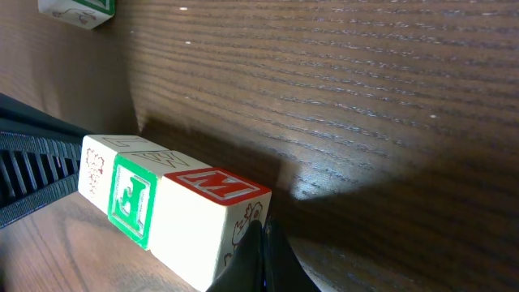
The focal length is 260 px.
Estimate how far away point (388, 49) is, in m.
0.079
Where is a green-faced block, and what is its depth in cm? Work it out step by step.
Location: (134, 181)
Opposite edges: (126, 235), (137, 164)
Size in the image = sqrt((137 - 126)^2 + (235 - 164)^2) = 72 px
True size: about 2.9 cm
Distance = focal length * true size / size in the image = 260 * 2.9 / 72 = 10.5 cm
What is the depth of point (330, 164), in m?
0.089
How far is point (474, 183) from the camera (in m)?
0.068
